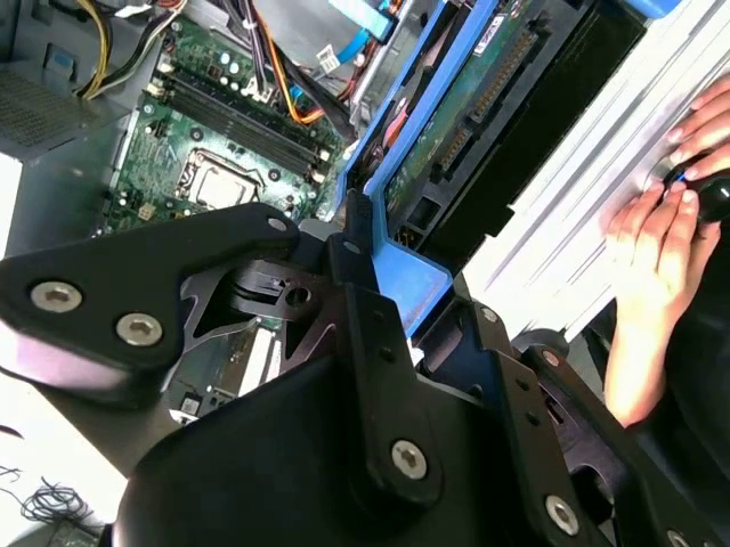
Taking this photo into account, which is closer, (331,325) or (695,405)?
(331,325)

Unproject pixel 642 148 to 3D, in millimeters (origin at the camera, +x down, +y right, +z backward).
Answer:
(-116, 266, -426)

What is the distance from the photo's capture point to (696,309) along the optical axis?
19.96 inches

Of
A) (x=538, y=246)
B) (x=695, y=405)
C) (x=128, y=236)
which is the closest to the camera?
(x=128, y=236)

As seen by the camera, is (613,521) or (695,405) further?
(695,405)

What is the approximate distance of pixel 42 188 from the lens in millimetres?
302

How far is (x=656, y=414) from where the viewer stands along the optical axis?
55.8 centimetres

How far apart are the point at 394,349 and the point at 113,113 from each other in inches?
15.32

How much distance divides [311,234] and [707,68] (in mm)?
447

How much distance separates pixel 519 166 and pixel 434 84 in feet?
0.14

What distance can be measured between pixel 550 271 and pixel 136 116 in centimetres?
43.7

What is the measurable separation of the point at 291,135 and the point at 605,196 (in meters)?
0.31

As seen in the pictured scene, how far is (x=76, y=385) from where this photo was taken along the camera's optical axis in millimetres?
62

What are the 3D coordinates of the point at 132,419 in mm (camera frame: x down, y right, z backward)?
(22, -33, -65)

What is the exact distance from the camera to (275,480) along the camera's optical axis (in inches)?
2.32

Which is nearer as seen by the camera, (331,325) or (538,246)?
(331,325)

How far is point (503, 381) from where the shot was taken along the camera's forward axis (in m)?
0.09

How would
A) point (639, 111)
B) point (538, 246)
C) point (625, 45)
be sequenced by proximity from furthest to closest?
point (538, 246) > point (639, 111) > point (625, 45)

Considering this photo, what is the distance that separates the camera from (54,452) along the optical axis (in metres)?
0.06

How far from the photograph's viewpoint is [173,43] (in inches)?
14.07

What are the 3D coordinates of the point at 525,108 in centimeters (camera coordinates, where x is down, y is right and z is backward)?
(-4.4, 4.4, -12.1)

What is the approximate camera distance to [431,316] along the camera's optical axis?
13.7cm

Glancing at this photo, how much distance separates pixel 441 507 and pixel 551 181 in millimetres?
430
